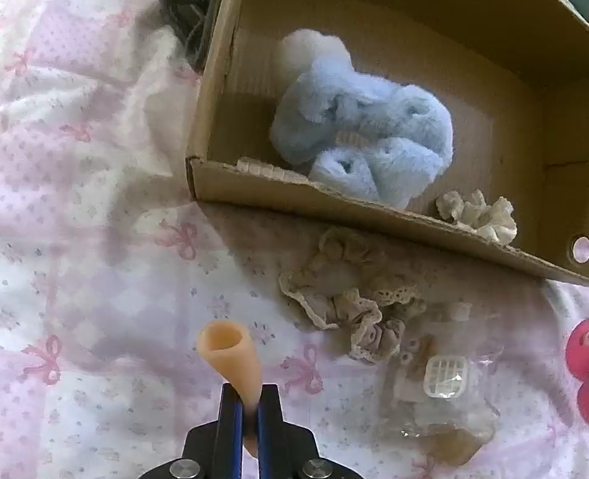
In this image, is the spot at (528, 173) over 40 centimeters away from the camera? No.
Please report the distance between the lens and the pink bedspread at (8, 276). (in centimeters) Roughly 14.5 centimeters from the viewpoint.
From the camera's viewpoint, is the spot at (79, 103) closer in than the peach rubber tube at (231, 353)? No.
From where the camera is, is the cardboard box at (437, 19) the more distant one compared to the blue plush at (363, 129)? Yes.
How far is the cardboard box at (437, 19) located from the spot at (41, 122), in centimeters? It's about 28.0 centimeters.
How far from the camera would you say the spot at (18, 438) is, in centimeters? About 11.2 centimeters.
